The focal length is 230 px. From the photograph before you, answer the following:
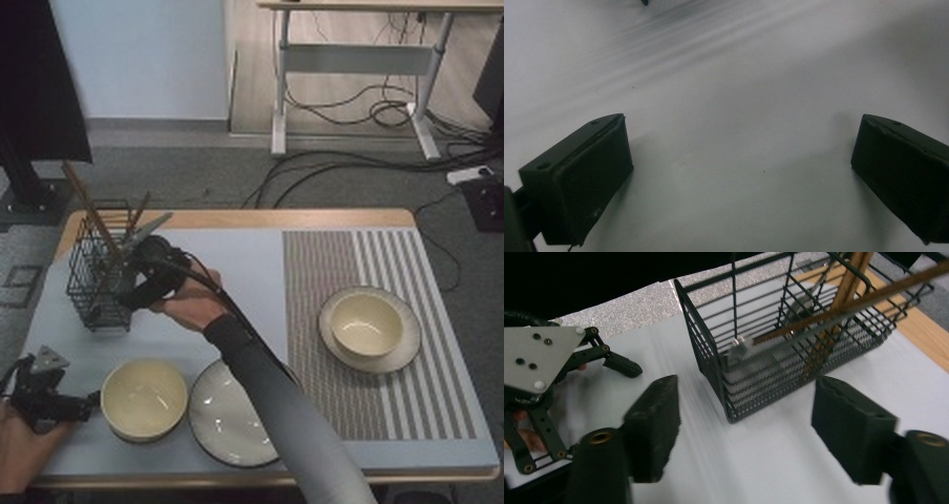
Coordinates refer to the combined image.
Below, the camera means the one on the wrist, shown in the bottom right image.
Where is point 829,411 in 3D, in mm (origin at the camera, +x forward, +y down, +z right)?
(84, 12, 39)

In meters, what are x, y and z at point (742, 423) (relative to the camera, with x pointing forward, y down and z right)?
(0.250, 0.050, 0.018)

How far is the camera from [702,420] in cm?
25.3

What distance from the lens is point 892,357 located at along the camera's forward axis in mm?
285

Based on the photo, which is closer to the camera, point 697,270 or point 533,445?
point 533,445

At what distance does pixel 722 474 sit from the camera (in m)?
0.225

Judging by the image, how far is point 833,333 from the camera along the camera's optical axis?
8.70 inches

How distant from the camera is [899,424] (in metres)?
0.243

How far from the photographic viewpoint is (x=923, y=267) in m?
1.350

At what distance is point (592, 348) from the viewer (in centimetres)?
23.9

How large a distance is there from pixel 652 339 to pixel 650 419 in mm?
261

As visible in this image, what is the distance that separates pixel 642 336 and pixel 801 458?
0.825 ft

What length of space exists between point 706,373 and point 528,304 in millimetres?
976

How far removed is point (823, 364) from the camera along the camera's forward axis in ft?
0.793

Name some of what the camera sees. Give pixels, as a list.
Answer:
- basket (797, 347)

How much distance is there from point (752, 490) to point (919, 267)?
178.2 centimetres

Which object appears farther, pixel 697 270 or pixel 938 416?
pixel 697 270

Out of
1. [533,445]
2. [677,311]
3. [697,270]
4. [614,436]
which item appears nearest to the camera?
[614,436]
